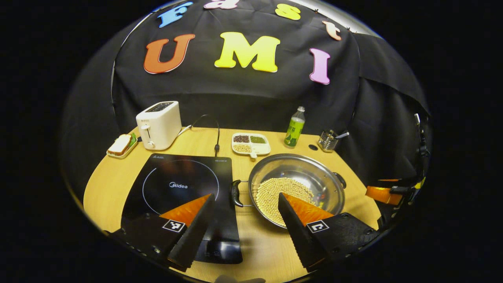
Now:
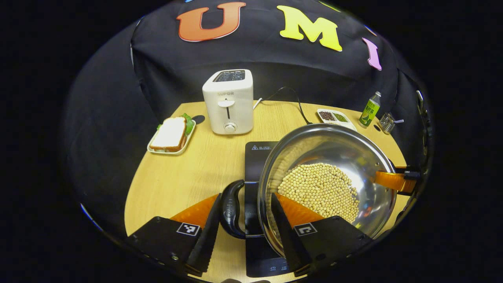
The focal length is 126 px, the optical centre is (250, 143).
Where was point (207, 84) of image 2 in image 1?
[140, 113]
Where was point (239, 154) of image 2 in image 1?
hidden
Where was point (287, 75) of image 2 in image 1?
[216, 104]
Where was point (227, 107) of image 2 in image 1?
[147, 130]
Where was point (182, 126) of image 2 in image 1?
[127, 140]
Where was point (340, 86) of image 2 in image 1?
[274, 109]
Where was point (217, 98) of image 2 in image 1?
[141, 123]
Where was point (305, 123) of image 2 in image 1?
[214, 145]
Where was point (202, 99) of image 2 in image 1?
hidden
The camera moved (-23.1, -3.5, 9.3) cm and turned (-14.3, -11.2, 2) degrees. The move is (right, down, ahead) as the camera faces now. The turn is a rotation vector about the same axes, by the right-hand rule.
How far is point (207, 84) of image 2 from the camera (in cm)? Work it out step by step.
Match in image 1: (140, 113)
Lens distortion: too large to triangulate
Depth by eye: about 23.5 cm
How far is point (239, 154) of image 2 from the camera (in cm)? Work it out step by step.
Match in image 1: hidden, so can't triangulate
Depth by eye: about 29.2 cm
